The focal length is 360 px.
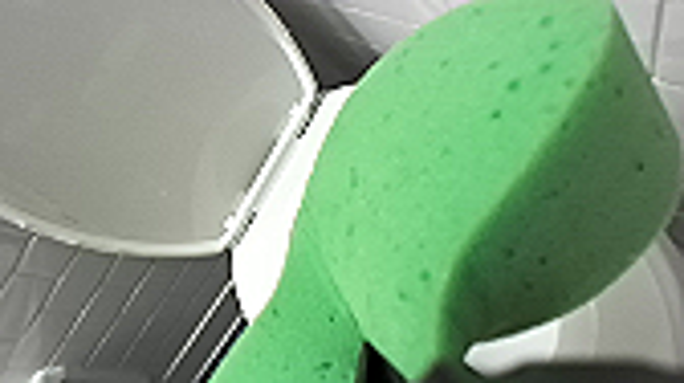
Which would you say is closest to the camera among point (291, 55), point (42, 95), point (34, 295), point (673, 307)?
point (673, 307)

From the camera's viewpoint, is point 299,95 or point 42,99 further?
point 299,95

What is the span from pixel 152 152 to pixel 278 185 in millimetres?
169

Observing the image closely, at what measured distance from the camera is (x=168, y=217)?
479 millimetres

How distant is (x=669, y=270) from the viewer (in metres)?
0.25

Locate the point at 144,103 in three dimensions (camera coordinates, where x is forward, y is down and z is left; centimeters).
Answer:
(41.8, -10.7, 22.2)

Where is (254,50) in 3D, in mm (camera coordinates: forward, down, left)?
(458, -186, 100)

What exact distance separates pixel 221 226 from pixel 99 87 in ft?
0.76

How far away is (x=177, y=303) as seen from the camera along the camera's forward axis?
920 mm

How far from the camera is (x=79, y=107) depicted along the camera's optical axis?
1.263 ft

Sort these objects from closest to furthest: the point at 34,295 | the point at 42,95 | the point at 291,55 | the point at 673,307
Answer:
the point at 673,307, the point at 42,95, the point at 291,55, the point at 34,295

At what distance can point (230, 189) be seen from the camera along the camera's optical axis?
0.52 meters

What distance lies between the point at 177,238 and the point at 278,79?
26.1cm

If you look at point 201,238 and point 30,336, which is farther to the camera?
point 30,336

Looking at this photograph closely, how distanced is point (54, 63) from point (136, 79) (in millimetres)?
74

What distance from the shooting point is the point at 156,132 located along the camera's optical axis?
43.8cm

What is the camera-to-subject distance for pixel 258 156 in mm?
527

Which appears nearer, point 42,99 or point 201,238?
point 42,99

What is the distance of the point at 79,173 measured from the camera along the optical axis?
15.97 inches

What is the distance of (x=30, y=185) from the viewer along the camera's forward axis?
383mm

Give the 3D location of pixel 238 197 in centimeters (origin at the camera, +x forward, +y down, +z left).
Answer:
(52.9, 0.4, 14.0)

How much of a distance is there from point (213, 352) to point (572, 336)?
1.06m

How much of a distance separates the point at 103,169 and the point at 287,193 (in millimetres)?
223
